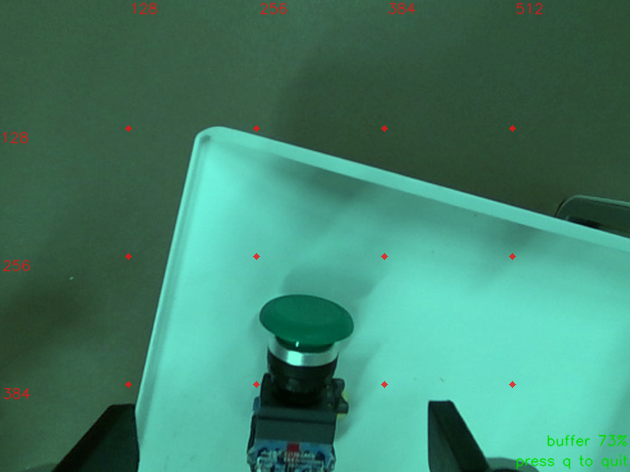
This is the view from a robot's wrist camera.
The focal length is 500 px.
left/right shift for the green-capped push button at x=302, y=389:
Right 0.006 meters
